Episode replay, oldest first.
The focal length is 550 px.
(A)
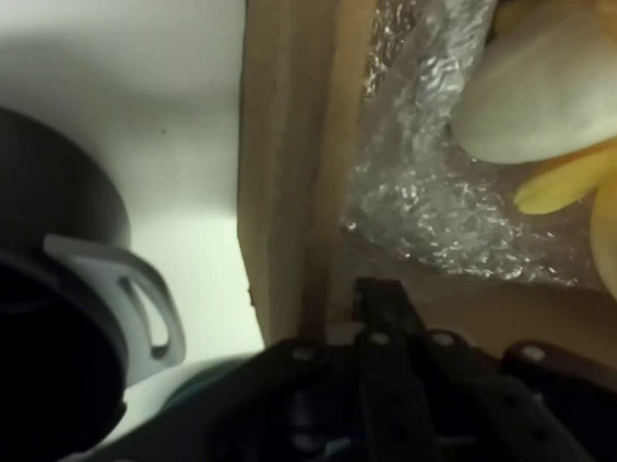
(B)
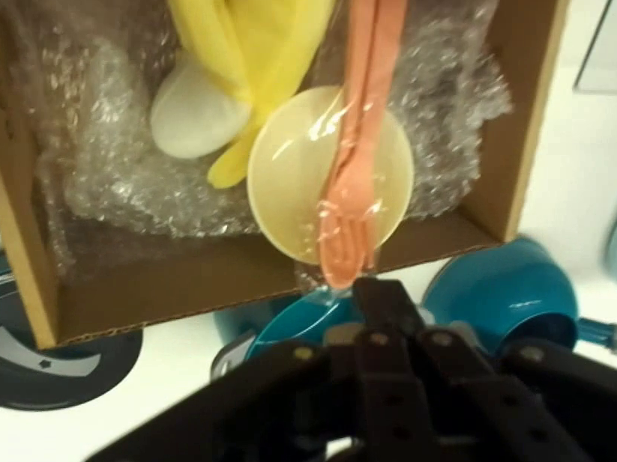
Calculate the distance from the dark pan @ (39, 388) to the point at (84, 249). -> It comes to 105 millimetres.
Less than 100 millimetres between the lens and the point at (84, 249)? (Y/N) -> N.
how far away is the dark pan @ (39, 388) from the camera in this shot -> Around 334 millimetres.
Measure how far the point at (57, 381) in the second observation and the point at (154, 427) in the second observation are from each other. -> Around 283 millimetres, point to point.
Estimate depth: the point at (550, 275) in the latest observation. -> The camera is 435 millimetres from the point at (550, 275) in the latest observation.
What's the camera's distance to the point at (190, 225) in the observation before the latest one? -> It's 233 millimetres away.
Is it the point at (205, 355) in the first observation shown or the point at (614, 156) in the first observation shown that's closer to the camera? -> The point at (614, 156) in the first observation shown is closer.
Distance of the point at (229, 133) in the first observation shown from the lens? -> It's roughly 214 millimetres from the lens.
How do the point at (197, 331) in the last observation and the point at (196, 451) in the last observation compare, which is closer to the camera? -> Pretty sure it's the point at (196, 451) in the last observation.
